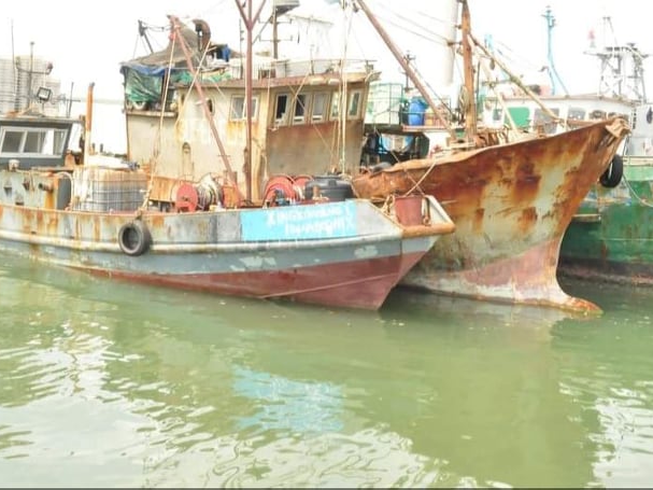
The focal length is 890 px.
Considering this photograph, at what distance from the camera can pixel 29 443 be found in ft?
26.5

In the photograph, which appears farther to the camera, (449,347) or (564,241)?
(564,241)

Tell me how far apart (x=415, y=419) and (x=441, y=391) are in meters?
1.13

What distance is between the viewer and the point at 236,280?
48.9 ft

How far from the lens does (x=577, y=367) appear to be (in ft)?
38.8

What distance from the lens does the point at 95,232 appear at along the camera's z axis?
1658cm

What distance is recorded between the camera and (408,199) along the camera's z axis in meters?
13.9

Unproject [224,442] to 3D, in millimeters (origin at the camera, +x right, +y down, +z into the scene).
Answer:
(-965, 1859, 8410)

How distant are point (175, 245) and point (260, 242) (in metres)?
1.77

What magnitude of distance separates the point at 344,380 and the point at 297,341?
6.19 feet

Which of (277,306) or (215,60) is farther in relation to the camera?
(215,60)

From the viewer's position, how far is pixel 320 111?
17.1 m

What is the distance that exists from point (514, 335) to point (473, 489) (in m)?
6.23

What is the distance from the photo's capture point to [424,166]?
48.7 feet

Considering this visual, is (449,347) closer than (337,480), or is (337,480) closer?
(337,480)

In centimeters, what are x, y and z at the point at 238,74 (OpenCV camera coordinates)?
(-168, -324, 1700)

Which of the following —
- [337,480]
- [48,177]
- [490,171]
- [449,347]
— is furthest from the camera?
[48,177]

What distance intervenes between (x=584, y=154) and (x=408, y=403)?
7.04 m

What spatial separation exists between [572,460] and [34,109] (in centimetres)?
1603

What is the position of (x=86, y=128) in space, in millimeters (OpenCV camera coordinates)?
(-5061, -2452, 18699)

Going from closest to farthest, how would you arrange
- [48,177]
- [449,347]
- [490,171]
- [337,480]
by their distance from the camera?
[337,480]
[449,347]
[490,171]
[48,177]

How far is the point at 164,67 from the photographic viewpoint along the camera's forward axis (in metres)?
18.3

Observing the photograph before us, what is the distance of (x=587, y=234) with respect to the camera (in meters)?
19.2
